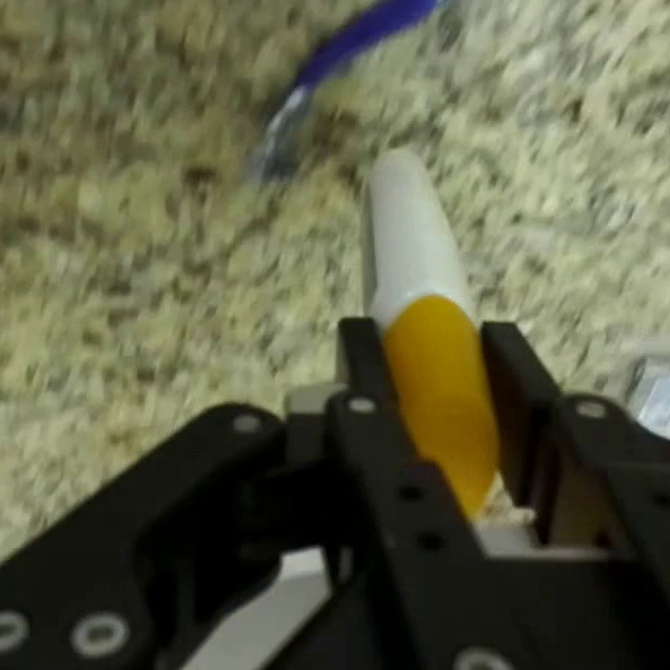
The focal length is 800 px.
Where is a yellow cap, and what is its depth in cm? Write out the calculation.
Location: (431, 344)
Opposite edges: (419, 298), (476, 513)
Span in pixels = √((476 − 419)² + (513 − 298)²) = 222 px
Actual span ≈ 4.5 cm
Distance from the camera = focal length × actual span ÷ span in pixels = 800 × 4.5 ÷ 222 = 16.2 cm
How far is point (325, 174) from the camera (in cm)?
31.6
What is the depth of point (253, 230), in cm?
33.3
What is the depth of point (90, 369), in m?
0.385
